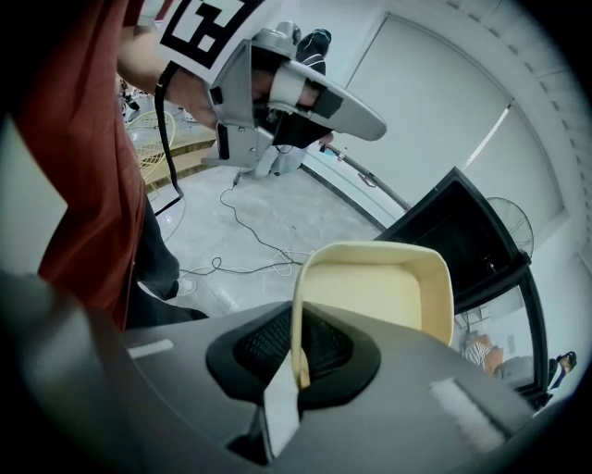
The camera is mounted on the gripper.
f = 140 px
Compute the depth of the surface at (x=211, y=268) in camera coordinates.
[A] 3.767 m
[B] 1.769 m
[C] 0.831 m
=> [C] 0.831 m
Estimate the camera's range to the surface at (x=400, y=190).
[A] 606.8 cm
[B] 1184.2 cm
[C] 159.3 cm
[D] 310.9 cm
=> [C] 159.3 cm
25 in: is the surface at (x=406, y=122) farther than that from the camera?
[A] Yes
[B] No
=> [A] Yes
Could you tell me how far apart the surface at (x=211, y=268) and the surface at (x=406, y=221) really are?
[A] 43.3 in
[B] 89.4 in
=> [A] 43.3 in
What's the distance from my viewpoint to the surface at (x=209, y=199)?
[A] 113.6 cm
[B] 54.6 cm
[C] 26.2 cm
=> [A] 113.6 cm
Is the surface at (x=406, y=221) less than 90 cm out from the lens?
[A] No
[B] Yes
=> [B] Yes
